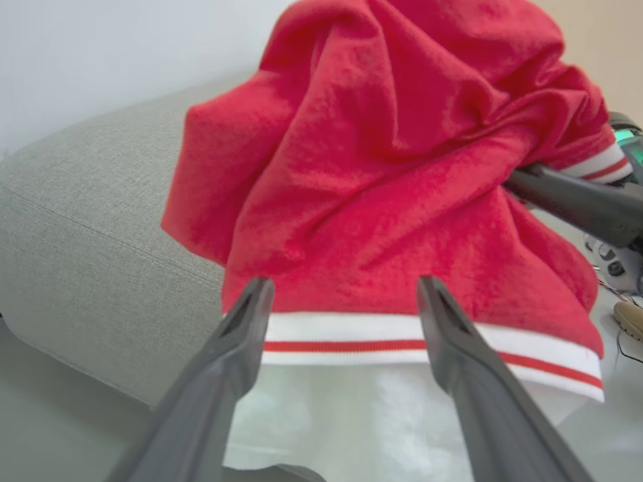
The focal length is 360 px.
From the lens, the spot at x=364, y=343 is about 12.4 cm away.
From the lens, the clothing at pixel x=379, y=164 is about 13.6 cm away.
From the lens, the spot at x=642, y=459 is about 62.7 cm away.
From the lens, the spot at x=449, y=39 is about 12.6 cm away.
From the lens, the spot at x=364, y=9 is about 11.1 cm away.
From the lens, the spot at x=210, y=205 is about 14.1 cm away.
